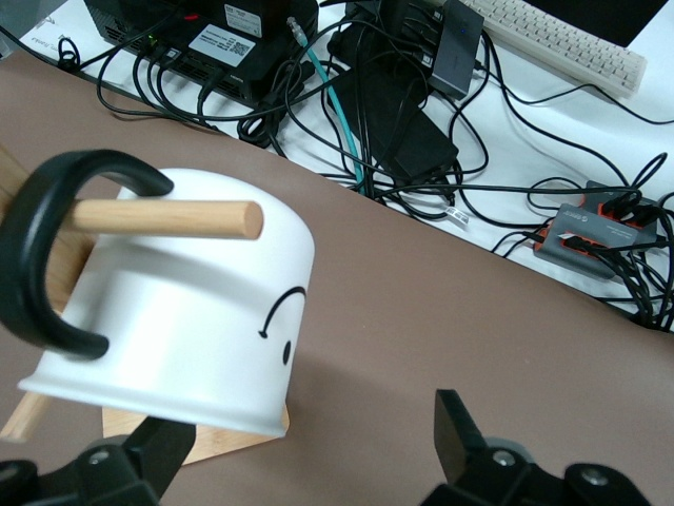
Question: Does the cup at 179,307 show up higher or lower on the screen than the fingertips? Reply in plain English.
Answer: The cup at 179,307 is higher in the photo.

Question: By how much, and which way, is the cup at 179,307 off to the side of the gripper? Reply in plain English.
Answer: Centering the tool tip on the cup at 179,307 calls for a sideways translation of 4.0cm left.

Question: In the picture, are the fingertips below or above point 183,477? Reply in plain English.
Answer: In the picture, the fingertips are above point 183,477.

